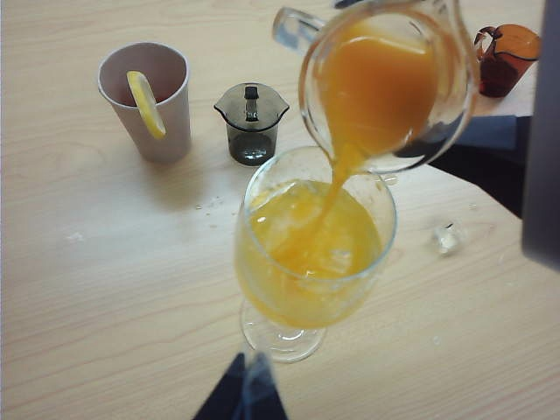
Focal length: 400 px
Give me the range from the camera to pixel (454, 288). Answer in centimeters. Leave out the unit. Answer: 36.5
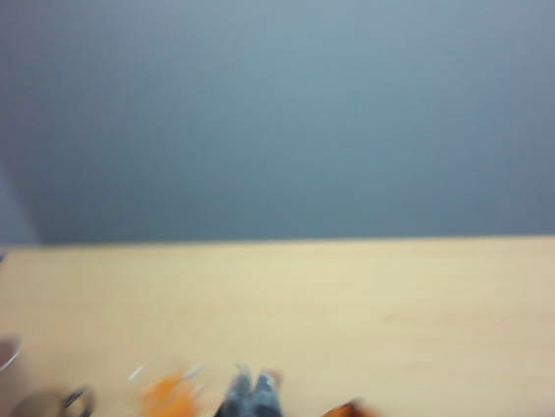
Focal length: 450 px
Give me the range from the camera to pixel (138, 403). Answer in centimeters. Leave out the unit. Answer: 52.1
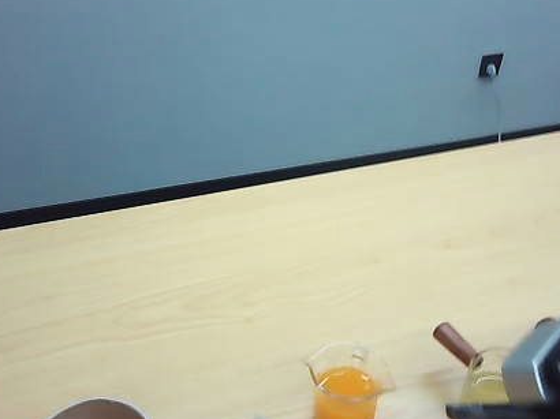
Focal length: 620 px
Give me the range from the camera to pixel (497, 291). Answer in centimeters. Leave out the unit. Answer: 65.0
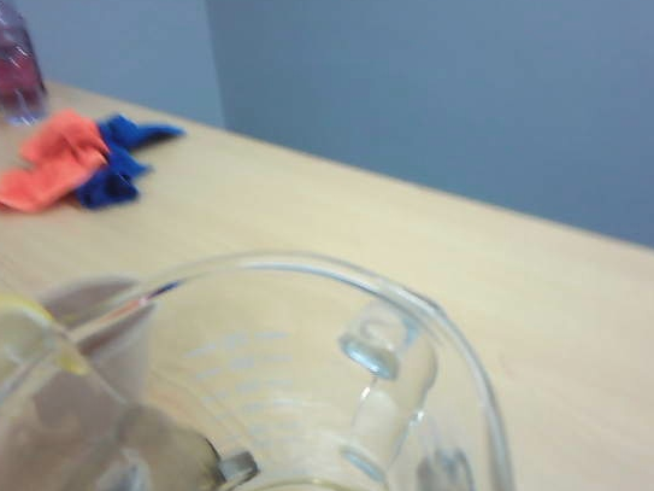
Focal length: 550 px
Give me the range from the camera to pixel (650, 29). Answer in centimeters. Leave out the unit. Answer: 134.1
